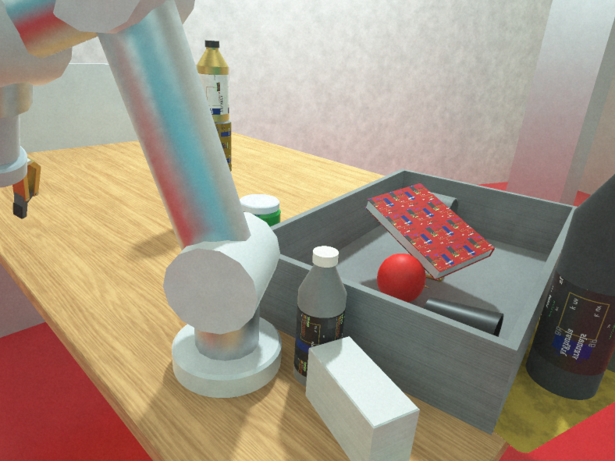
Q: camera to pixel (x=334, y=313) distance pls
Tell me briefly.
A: Pixel (x=334, y=313) sits about 20.6 inches away.
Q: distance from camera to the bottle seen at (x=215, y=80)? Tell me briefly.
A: It's about 36.4 inches away.
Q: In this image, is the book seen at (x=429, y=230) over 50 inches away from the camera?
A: nope
